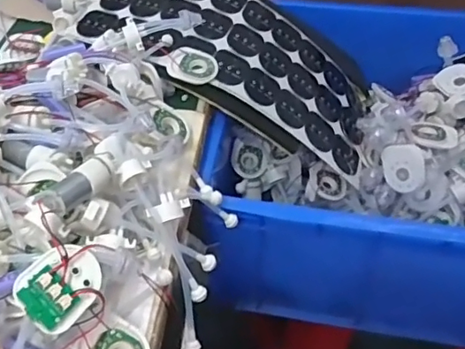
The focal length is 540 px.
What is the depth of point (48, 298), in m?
0.376
